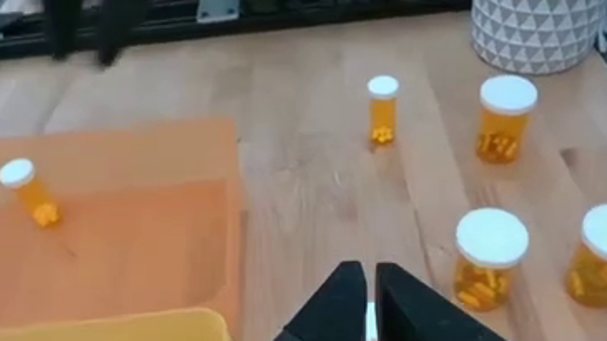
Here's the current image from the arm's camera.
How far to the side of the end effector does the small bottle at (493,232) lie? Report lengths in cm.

right: 9.9 centimeters

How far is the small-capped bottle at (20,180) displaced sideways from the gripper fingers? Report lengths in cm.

left: 25.1 centimeters

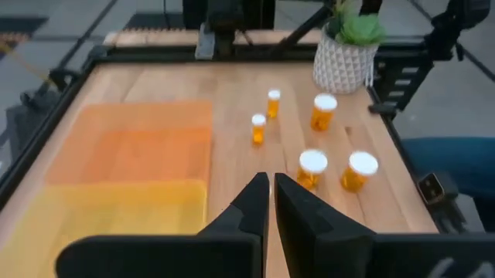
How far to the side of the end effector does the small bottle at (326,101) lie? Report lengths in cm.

right: 13.9 centimeters

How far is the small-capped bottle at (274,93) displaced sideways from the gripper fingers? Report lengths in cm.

right: 3.9 centimeters

